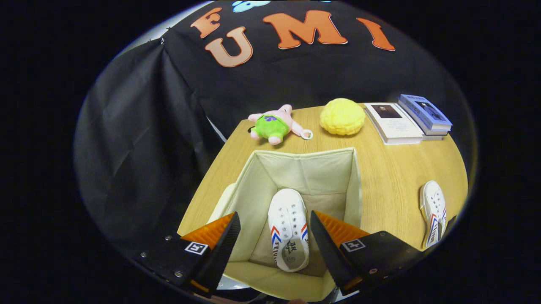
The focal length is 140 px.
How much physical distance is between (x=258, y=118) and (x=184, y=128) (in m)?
0.60

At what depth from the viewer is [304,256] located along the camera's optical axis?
18.7 cm

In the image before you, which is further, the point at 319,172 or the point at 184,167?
the point at 184,167

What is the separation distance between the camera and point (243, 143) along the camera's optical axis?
63.3 centimetres

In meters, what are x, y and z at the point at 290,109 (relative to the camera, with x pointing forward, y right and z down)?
(0.598, 0.074, -0.256)

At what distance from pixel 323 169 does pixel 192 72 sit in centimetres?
101.9

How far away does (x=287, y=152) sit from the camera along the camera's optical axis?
0.47 metres

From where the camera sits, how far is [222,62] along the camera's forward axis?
585mm

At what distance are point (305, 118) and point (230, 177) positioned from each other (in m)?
0.44

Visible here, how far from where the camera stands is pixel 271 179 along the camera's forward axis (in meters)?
0.32

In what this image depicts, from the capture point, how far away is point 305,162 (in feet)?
0.78

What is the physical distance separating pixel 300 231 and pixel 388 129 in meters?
0.43

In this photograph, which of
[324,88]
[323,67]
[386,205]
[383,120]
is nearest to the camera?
[386,205]

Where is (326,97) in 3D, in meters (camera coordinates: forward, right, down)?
(0.646, 0.282, -0.375)

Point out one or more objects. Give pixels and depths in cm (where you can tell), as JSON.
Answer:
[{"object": "wooden table", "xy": [393, 177]}, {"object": "yellow round plush", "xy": [342, 117], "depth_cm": 37.4}, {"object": "open box", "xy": [354, 186]}, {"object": "pink plush toy", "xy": [274, 123], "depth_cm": 46.8}]

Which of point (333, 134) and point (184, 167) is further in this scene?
point (184, 167)

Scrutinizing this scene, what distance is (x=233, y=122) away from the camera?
0.97 metres

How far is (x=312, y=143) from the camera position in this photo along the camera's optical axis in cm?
46.4
